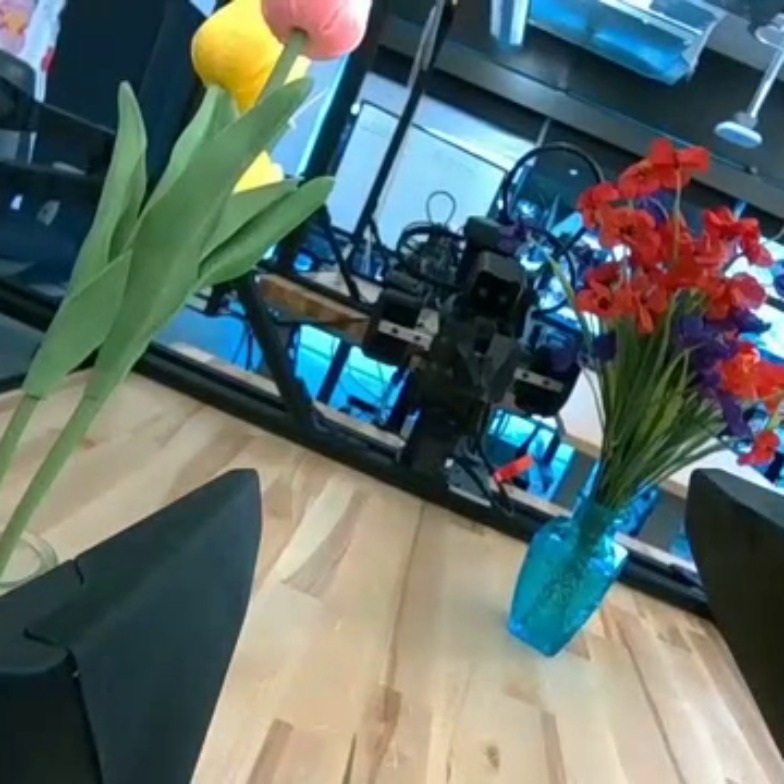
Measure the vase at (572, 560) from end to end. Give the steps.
True span ~ 12.3 cm
Endpoints: (531, 644), (600, 506)
Apparent span = sqrt((600 - 531)**2 + (644 - 506)**2) = 154 px
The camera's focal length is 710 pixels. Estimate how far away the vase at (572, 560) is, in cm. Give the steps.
Depth = focal length * true span / apparent span = 710 * 12.3 / 154 = 56.7 cm
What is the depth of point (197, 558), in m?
0.08
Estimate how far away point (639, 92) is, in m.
3.99
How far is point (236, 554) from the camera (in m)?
0.09
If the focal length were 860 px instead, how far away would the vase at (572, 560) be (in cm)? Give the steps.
Depth = focal length * true span / apparent span = 860 * 12.3 / 154 = 68.7 cm
